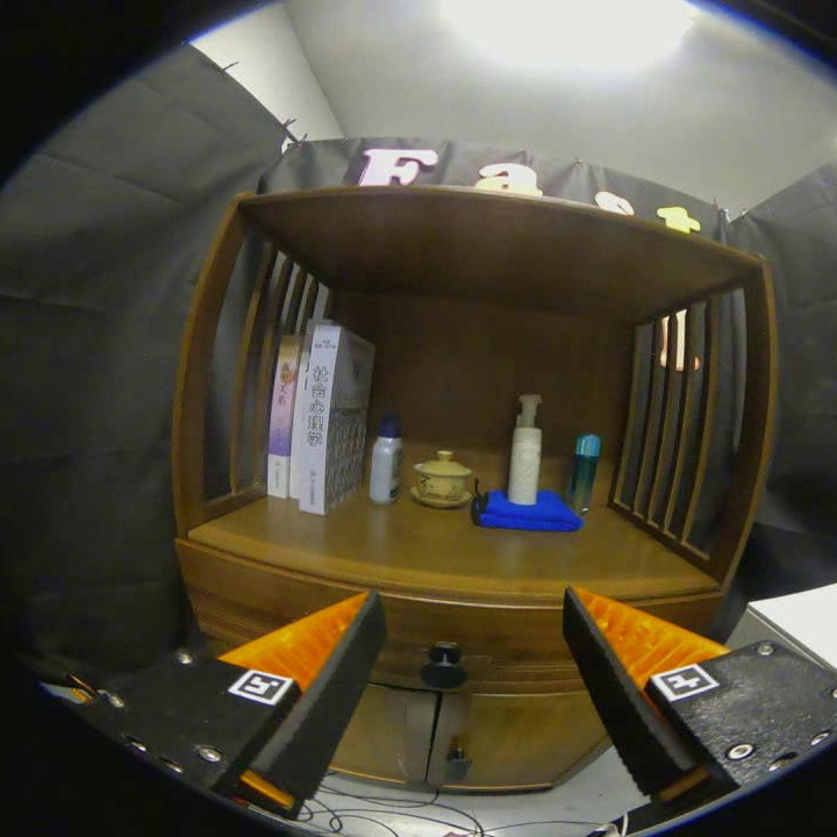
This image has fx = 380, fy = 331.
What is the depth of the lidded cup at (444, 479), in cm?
53.1
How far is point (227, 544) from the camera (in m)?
0.290
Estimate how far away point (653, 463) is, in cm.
51.5
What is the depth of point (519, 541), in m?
0.419
